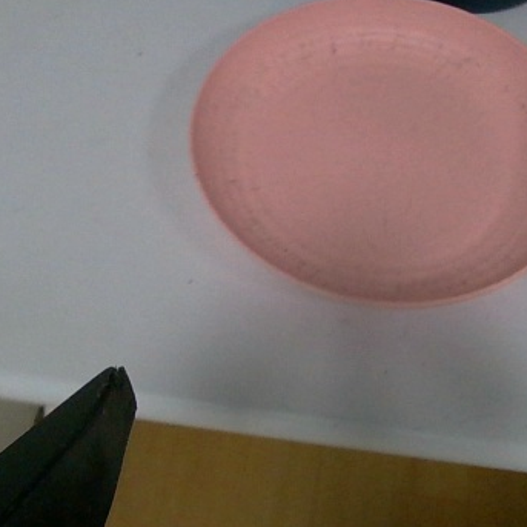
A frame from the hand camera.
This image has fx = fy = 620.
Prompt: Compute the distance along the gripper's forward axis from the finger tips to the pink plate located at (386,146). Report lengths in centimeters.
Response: 28.3 cm.

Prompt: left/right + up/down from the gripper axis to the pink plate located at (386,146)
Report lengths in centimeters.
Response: Right by 3.7 cm, down by 6.9 cm.

